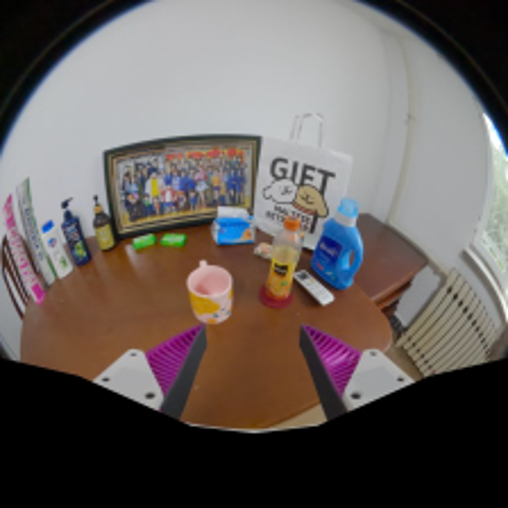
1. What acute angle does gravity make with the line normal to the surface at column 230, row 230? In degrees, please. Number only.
75
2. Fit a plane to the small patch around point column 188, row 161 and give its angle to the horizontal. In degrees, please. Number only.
79
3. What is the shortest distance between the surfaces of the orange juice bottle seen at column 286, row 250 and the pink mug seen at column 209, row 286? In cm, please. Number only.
8.0
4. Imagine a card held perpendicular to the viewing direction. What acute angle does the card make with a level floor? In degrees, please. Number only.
54
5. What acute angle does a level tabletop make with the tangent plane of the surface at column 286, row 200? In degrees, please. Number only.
88
